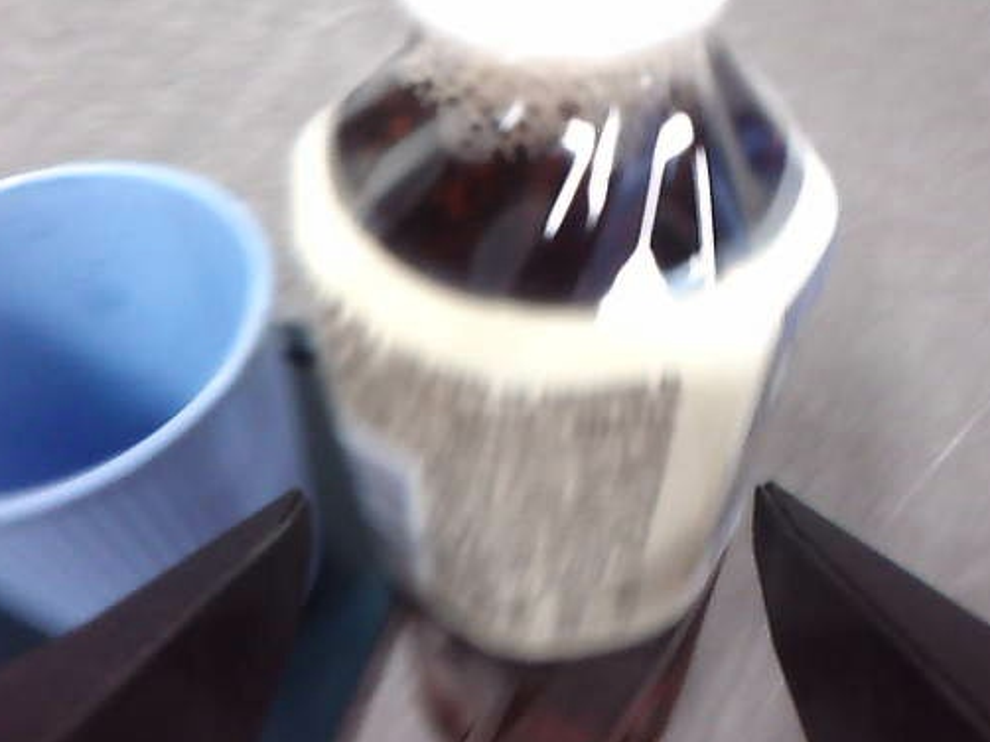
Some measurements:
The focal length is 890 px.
For which would a laser rangefinder at the camera measure a shorter light flight time: the bottle at (565, 222) or the blue cup at (87, 389)? Return JSON.
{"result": "the bottle"}
Suppose the blue cup at (87, 389) gets packed so it sits right over the bottle at (565, 222). In the photo, does the blue cup at (87, 389) move left or right? Return JSON.
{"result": "right"}
If you reflected this image in a mirror held along its bottom edge, would the reflection show the blue cup at (87, 389) to the left or right of the bottle at (565, 222)? Return JSON.
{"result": "left"}
